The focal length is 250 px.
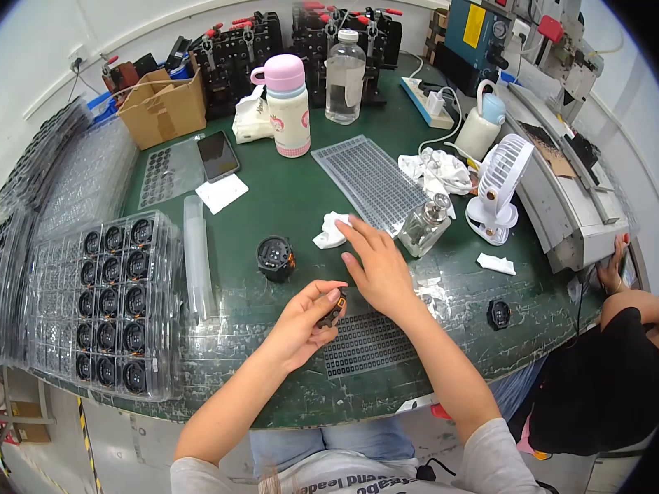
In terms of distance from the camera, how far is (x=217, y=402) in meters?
0.24

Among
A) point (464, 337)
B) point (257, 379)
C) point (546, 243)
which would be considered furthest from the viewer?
point (546, 243)

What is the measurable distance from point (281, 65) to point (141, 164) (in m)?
0.45

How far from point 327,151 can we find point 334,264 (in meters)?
0.25

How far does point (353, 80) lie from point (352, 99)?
0.05 m

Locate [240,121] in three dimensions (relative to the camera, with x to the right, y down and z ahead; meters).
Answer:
(-0.189, -0.277, 0.480)

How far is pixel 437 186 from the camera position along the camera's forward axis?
0.47 metres

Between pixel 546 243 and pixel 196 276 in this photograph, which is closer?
pixel 196 276

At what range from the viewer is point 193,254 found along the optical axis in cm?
37.1

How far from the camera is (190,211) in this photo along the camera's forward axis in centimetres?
41.6

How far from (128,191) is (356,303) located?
1.878ft

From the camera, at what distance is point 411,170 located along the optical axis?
495 mm

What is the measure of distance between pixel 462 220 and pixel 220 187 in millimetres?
487

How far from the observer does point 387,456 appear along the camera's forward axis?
1.250ft

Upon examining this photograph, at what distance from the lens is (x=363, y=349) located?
1.127 ft

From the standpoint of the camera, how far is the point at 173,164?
0.49 m

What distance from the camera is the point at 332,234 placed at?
1.368 ft

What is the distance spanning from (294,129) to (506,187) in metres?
0.37

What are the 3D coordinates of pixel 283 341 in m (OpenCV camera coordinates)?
(-0.052, 0.107, 0.269)

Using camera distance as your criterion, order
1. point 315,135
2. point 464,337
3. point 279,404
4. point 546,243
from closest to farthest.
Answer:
point 279,404, point 464,337, point 546,243, point 315,135

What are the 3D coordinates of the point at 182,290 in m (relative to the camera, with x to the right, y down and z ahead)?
(-0.242, 0.070, 0.362)

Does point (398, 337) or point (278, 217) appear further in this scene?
point (278, 217)

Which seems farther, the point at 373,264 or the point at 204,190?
the point at 204,190
